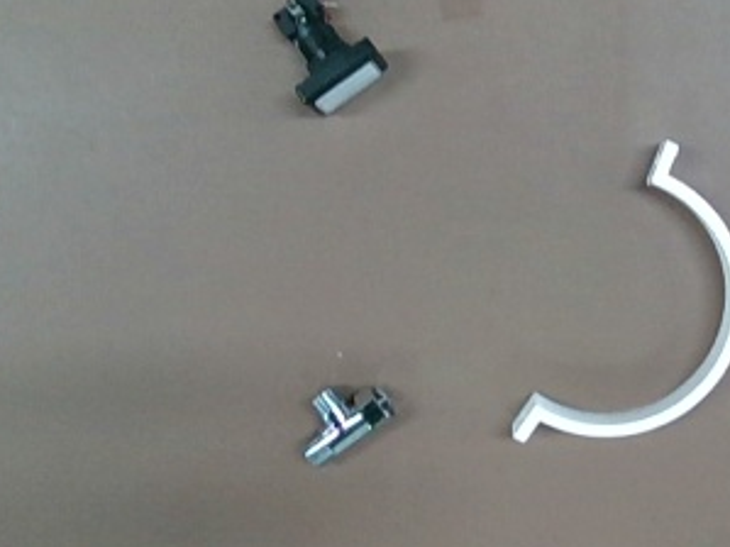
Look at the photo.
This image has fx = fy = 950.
- the surface at column 552, row 306 distance from viewpoint: 0.560 metres
- sensor-to-surface at column 655, row 452 distance: 0.558 metres
- the surface at column 474, row 504 distance from lens: 0.578 metres
- lens-to-surface at column 15, row 181 distance: 0.601 metres
- the surface at column 474, row 504–the surface at column 506, row 306 distance: 0.125 metres
